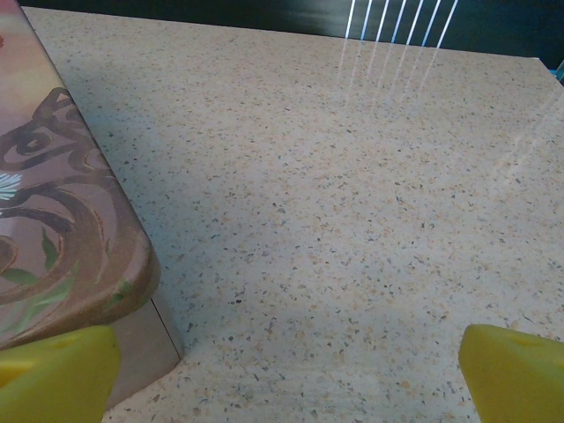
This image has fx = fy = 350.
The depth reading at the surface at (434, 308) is 19.1cm.
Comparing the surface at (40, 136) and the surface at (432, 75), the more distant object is the surface at (432, 75).
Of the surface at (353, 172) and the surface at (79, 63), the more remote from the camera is the surface at (79, 63).
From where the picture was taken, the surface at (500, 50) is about 40.9cm away.
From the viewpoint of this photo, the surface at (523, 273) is 21.1cm away.
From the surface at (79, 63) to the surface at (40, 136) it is 25.1cm.
